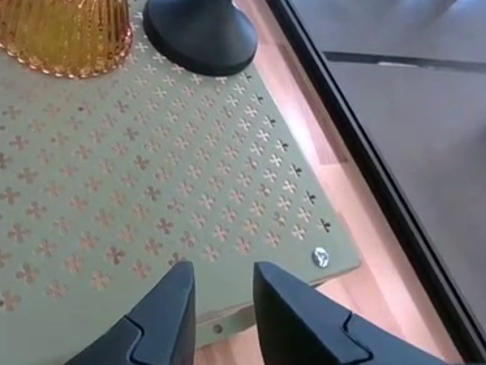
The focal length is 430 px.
If the black holder at column 201, row 33 were picked up and set down at the amber candle stick holder at column 59, row 20, it would have traveled across the image to the left.
Gripper direction (vertical, image) to get closer to the black holder at column 201, row 33: up.
